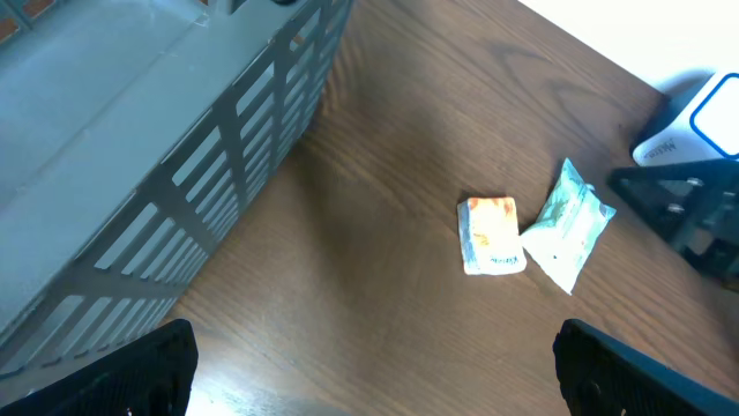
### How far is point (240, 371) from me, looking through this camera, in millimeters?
310mm.

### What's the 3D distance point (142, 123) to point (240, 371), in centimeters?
25.4cm.

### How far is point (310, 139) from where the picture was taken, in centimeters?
38.0cm.

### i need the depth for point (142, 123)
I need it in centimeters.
11.8cm.

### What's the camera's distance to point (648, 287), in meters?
0.423m.

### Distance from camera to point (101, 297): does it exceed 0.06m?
Yes.

